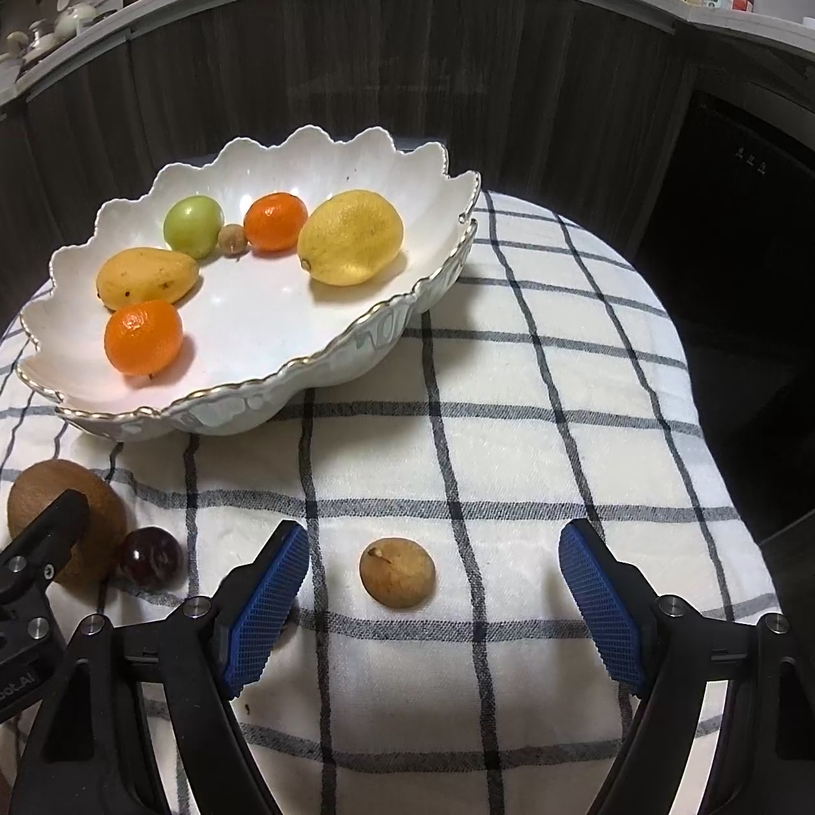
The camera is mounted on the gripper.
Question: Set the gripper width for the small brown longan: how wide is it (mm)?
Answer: 27

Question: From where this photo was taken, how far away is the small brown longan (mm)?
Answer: 127

